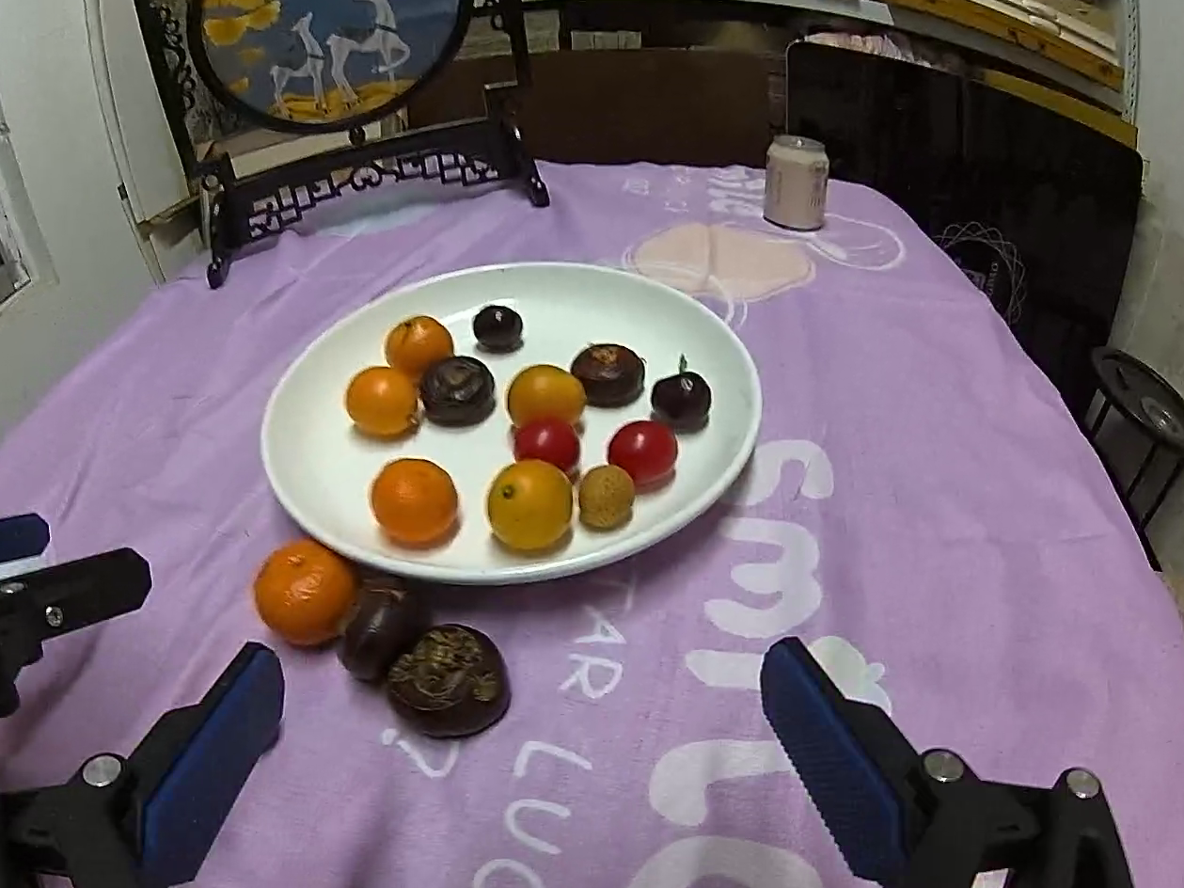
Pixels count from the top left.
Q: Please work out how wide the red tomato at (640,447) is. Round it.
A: approximately 1 in
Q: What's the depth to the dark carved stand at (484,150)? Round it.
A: approximately 24 in
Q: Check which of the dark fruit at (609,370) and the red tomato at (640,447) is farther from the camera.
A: the dark fruit
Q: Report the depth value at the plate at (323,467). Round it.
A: approximately 11 in
